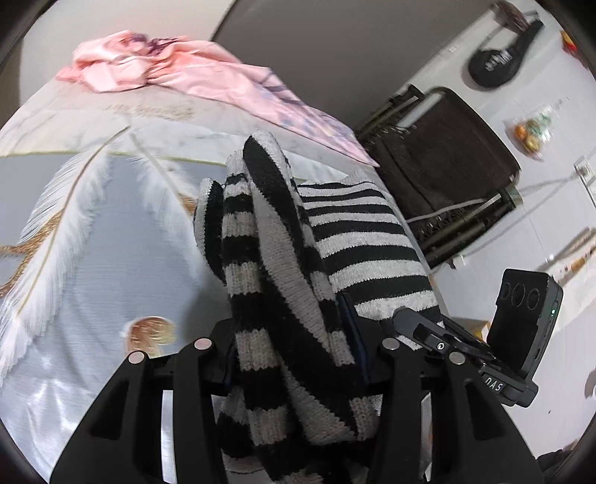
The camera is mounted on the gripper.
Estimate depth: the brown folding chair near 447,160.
Approx. 0.699 m.
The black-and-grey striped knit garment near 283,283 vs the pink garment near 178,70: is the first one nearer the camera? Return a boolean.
True
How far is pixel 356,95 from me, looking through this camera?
Approx. 0.812 m.
